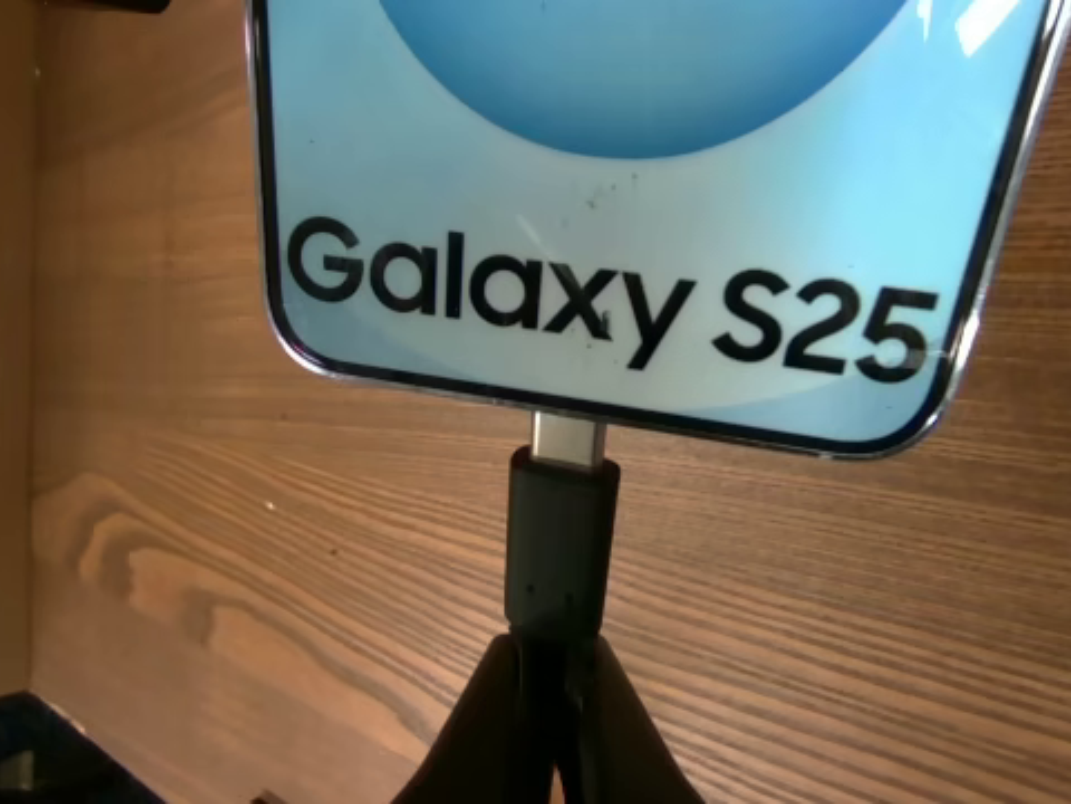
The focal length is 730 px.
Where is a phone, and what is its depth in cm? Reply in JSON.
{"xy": [634, 213], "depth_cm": 6.3}
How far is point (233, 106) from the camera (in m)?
0.492
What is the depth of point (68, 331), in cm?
65.0
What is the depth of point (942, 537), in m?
0.241
